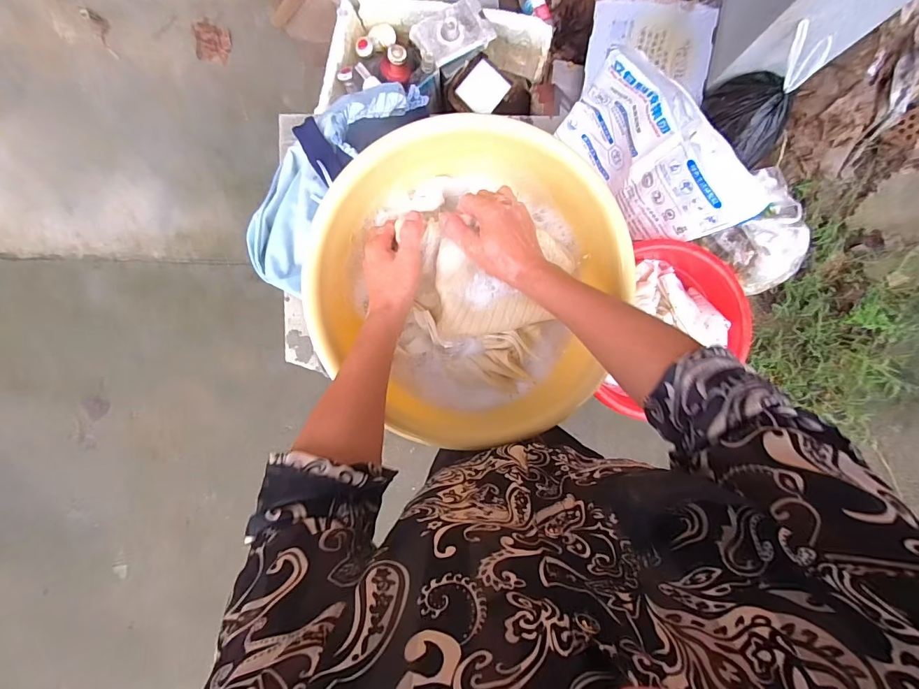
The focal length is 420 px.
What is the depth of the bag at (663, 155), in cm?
75.2
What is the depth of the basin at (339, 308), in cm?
53.2
